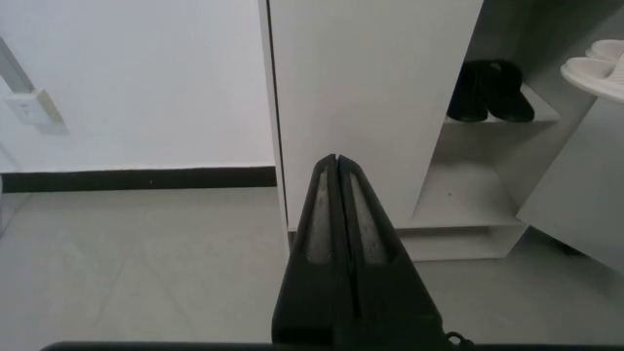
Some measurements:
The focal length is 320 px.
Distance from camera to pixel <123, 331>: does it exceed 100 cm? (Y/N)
N
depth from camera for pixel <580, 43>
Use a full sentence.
The scene depth at pixel <580, 43> is 48.9 cm.
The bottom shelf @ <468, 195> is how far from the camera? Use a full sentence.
The z-distance from the camera to the bottom shelf @ <468, 195> is 67.4 cm.
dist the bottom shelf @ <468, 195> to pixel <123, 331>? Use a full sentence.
A string stretched from the bottom shelf @ <468, 195> to pixel <123, 331> would measure 74.1 cm.
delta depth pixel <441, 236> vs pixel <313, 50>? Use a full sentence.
Compared with pixel <313, 50>, pixel <441, 236> is farther from the lens by 36.3 cm.
